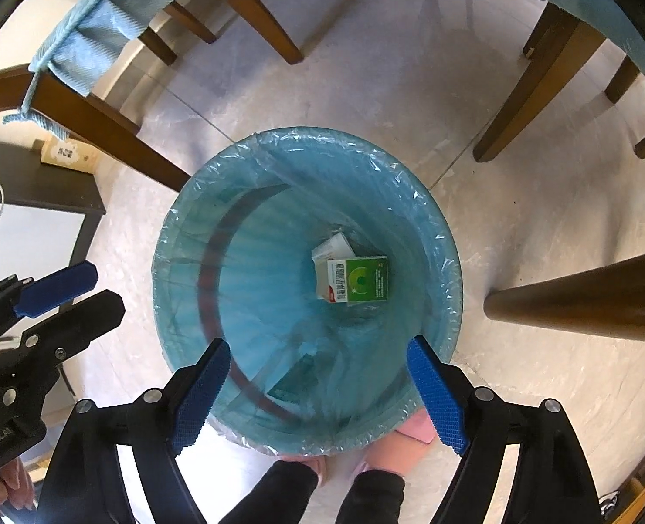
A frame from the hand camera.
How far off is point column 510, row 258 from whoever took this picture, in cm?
36.6
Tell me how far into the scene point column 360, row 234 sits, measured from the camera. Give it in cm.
38.4
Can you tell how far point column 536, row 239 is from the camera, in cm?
35.0
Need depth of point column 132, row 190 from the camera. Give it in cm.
59.9
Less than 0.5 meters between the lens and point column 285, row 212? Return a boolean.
true
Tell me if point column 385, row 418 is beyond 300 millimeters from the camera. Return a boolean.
false
